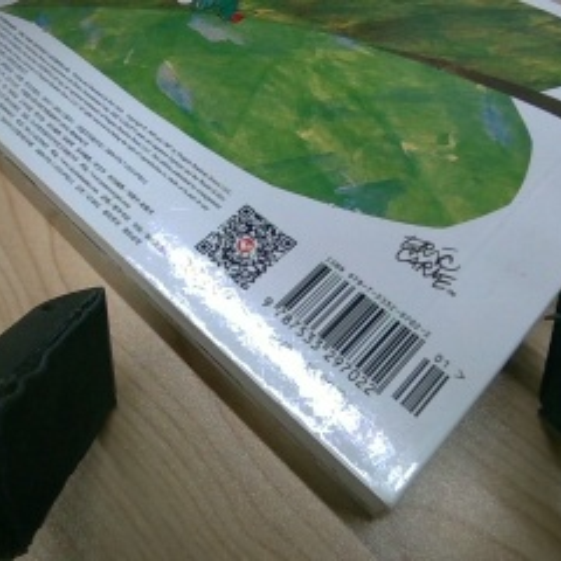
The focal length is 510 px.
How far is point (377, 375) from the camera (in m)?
0.088
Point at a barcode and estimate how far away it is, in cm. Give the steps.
Pixel: (326, 305)
Opposite edges: (298, 285), (400, 366)
Span in the image = sqrt((400 - 298)^2 + (366 - 285)^2) = 130 px
Real span: about 2.4 cm
Distance = focal length * real span / span in the image = 510 * 2.4 / 130 = 9.4 cm
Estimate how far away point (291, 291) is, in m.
0.096
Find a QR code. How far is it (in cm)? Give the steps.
Pixel: (246, 244)
Opposite edges: (222, 266), (269, 224)
Span in the image = sqrt((269 - 222)^2 + (266 - 224)^2) = 63 px
Real span: about 1.3 cm
Distance = focal length * real span / span in the image = 510 * 1.3 / 63 = 10.5 cm
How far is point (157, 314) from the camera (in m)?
0.108
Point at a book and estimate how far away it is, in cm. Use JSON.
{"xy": [349, 169], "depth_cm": 10.8}
